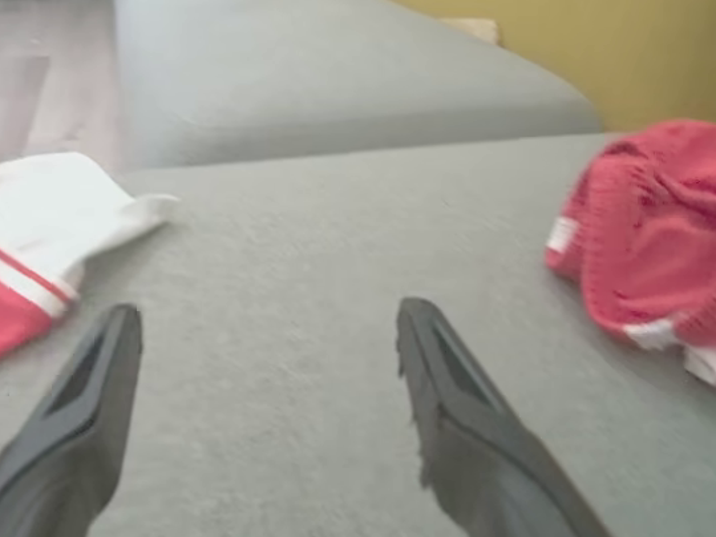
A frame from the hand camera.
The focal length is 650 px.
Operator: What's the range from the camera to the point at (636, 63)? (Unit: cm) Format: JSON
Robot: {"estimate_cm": 86.2}
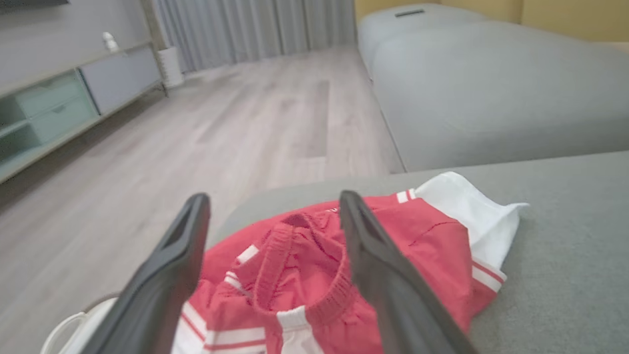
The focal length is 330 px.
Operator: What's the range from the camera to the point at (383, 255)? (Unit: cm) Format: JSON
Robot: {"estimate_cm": 7.9}
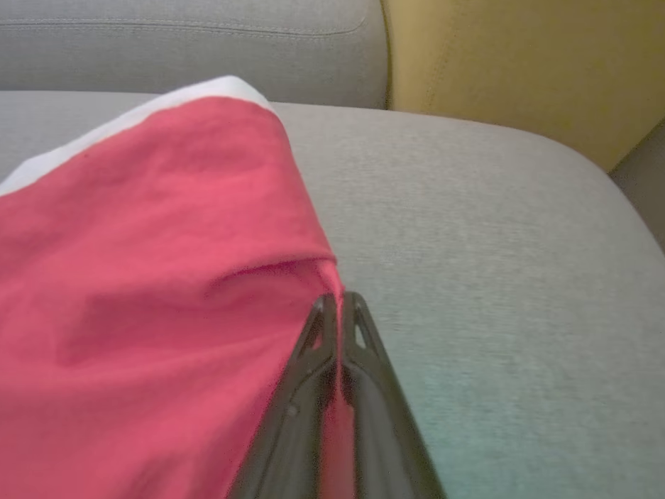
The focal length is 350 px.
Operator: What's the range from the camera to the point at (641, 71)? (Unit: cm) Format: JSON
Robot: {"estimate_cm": 32.3}
